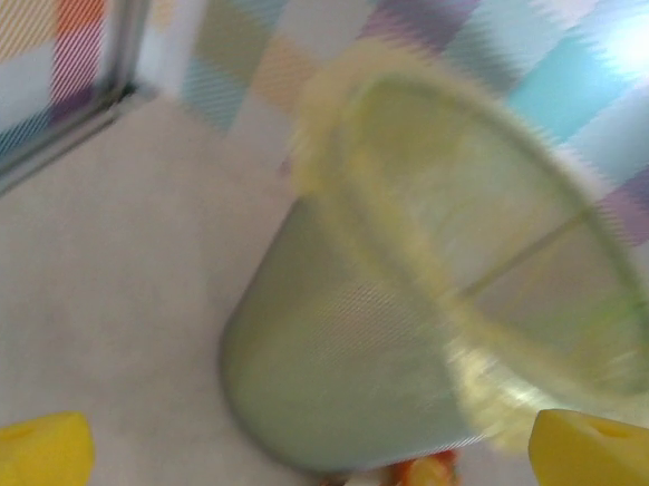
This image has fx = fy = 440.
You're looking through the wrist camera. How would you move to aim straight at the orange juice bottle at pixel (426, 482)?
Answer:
Right 11.1 centimetres, down 28.5 centimetres.
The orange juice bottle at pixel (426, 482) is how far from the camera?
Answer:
40.7 centimetres.
